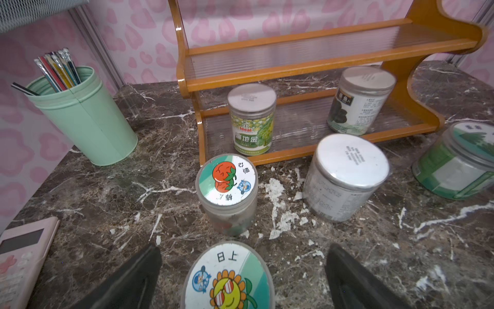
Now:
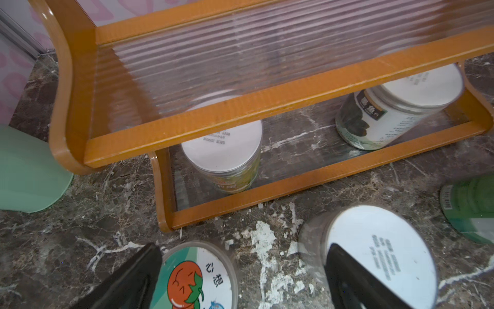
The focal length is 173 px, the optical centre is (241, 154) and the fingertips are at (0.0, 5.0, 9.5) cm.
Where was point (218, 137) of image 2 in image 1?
[250, 98]
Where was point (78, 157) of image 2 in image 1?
[186, 82]
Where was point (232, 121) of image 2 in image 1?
[262, 75]
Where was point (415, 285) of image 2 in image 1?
[374, 167]
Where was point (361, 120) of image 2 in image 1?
[341, 109]
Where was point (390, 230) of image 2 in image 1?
[358, 144]
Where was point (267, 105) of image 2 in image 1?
[280, 70]
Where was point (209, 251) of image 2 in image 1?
[240, 157]
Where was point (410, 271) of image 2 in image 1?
[371, 161]
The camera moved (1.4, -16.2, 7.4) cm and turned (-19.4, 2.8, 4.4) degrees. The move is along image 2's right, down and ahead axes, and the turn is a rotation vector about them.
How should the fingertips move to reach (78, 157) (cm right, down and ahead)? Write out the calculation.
Same point in image 1: (186, 82)
Lens distortion: small, but non-square pixels can throw off triangulation
Depth ≈ 11.8 cm
Right of the camera = (x − centre x) × depth ÷ focal length = (78 − 241) × 11.8 ÷ 173 = -11.1 cm
Down from the camera = (y − centre y) × depth ÷ focal length = (157 − 154) × 11.8 ÷ 173 = 0.2 cm
From the fingertips = (right, down, depth) − fingertips = (-11.1, 0.2, 11.8) − (0.0, 5.0, 9.5) = (-11.1, -4.8, 2.3) cm
Would the fingertips close on that exact spot? no
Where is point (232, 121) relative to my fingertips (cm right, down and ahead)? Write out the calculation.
Same point in image 1: (262, 75)
Lens distortion: small, but non-square pixels can throw off triangulation
Depth ≈ 12.7 cm
Right of the camera ≈ -0.6 cm
Down from the camera ≈ -2.2 cm
From the fingertips = (right, down, depth) − fingertips = (-0.6, -2.2, 12.7) − (0.0, 5.0, 9.5) = (-0.6, -7.2, 3.2) cm
Would the fingertips close on that exact spot? no
